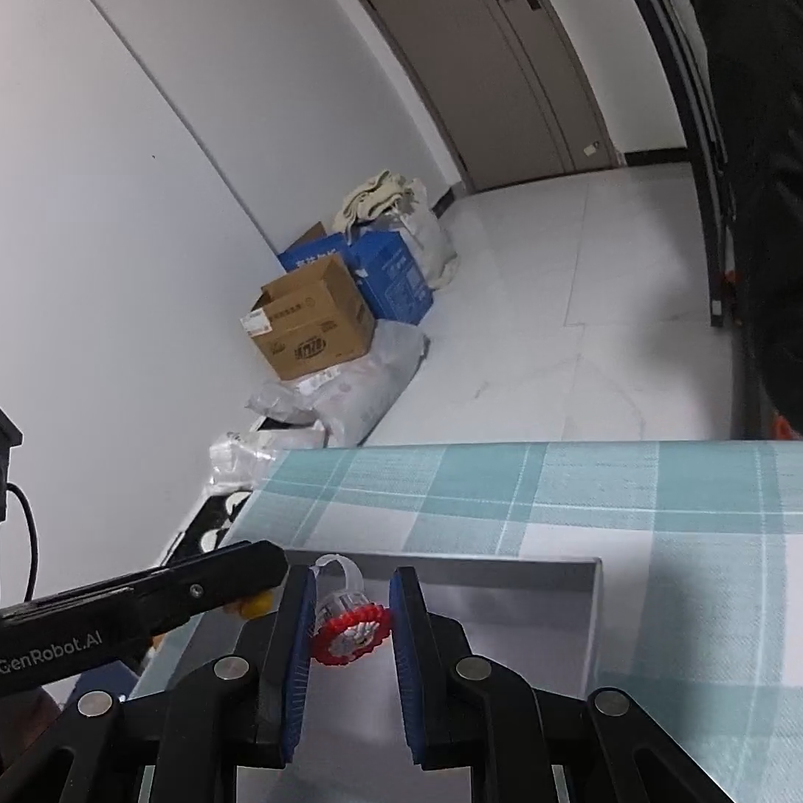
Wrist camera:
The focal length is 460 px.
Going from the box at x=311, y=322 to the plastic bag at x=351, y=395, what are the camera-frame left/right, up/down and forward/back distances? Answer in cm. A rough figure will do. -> Right by 10 cm, down by 18 cm, back by 1 cm.
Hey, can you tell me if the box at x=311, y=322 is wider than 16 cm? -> Yep.
